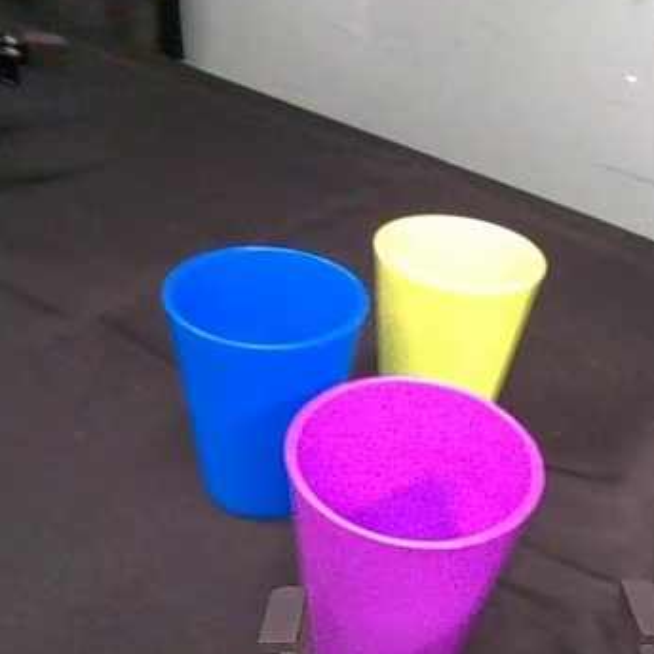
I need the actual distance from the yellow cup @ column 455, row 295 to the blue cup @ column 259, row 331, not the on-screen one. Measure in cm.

7.6 cm

